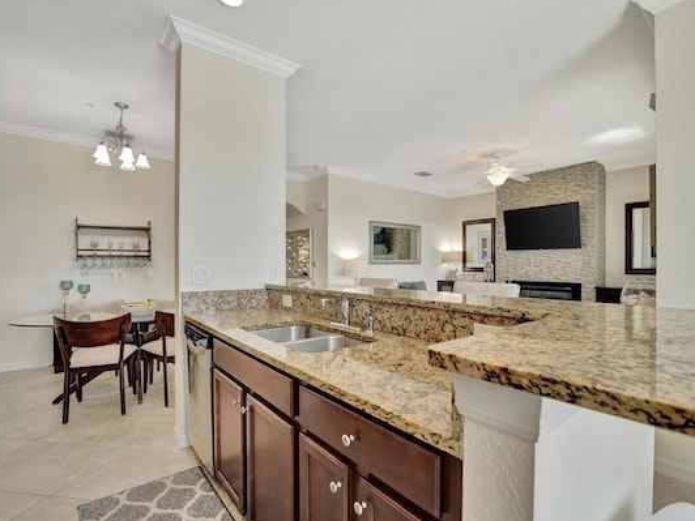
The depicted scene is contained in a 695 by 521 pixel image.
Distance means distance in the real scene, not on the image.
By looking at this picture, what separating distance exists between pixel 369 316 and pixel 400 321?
198 mm

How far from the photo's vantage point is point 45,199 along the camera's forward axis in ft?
14.0

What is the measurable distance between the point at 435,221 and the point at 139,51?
245 inches

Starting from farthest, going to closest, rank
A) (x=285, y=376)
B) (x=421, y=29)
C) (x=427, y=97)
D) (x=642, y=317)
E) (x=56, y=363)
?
(x=56, y=363) > (x=427, y=97) > (x=421, y=29) > (x=285, y=376) > (x=642, y=317)

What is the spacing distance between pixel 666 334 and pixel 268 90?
112 inches

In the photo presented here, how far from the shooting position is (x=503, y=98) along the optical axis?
11.1ft

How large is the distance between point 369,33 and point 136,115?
8.58 feet

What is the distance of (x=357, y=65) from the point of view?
2.87 metres

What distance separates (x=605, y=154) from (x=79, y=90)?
6.46m

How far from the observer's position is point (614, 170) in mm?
5787

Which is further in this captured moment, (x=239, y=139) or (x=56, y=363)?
(x=56, y=363)

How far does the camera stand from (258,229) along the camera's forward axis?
279 cm

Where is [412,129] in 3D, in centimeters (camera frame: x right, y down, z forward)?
(77, -155, 426)

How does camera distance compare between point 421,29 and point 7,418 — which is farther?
point 7,418

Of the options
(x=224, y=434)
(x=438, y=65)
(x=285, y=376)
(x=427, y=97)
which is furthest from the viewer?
(x=427, y=97)

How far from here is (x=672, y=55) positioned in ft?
6.36

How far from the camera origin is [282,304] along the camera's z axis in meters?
2.66

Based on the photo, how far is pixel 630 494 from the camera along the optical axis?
86 cm

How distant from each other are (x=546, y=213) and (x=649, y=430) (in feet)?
19.0

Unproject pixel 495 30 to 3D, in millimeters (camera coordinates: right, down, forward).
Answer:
(1005, -1555, 2390)

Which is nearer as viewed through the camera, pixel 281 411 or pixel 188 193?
pixel 281 411

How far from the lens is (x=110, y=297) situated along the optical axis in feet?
15.0

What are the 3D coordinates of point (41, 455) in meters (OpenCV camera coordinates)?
(-1.92, 1.22, 2.39)
